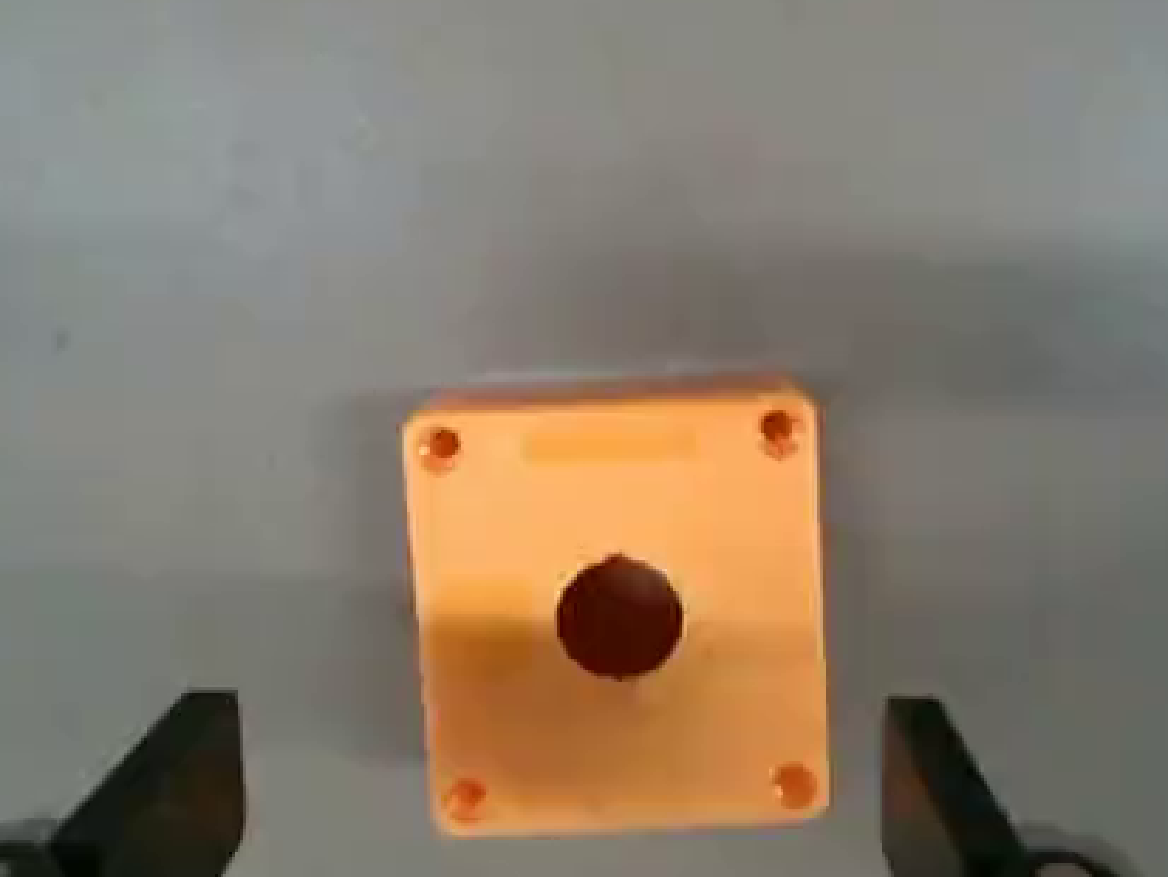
the orange button box depth from viewpoint - 20 cm
the orange button box physical width - 7 cm
